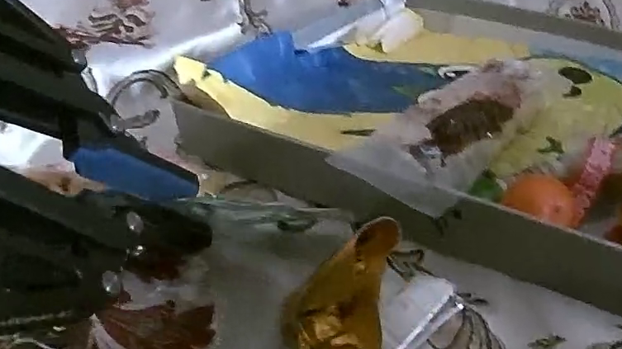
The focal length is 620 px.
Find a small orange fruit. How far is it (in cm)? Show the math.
Pixel: (543, 198)
Edge pixels: (511, 184), (578, 211)
Size in the image = √((578 − 511)² + (211 − 184)²) = 72 px
Real size ≈ 3.0 cm
Depth = focal length × real size ÷ size in the image = 620 × 3.0 ÷ 72 = 25.8 cm
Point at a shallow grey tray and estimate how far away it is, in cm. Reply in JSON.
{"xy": [578, 281], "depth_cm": 21.9}
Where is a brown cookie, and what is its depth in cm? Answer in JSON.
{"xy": [467, 120], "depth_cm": 26.3}
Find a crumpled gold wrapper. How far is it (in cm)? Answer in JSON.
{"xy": [339, 326], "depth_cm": 14.9}
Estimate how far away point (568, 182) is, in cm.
25.0
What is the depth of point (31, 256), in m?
0.131
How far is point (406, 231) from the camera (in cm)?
26.7
